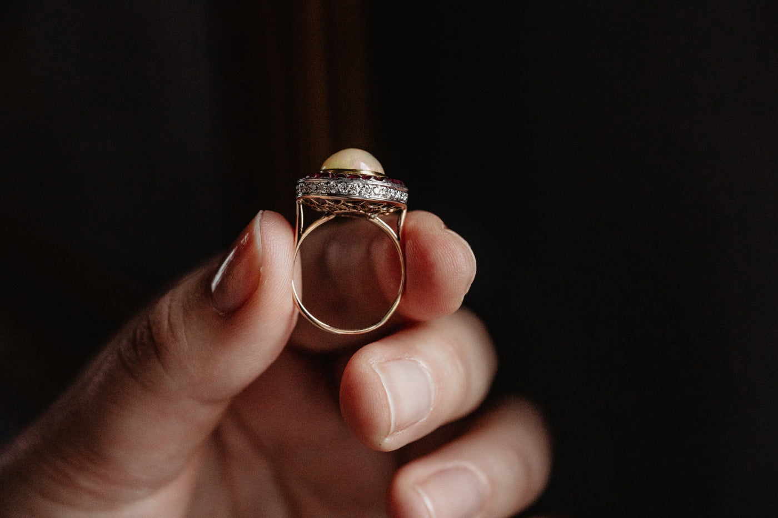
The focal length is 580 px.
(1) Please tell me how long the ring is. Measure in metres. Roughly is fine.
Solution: 0.03 metres.
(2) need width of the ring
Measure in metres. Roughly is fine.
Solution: It measures about 0.02 metres.
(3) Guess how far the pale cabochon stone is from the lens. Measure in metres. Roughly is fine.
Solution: Its depth is about 0.09 metres.
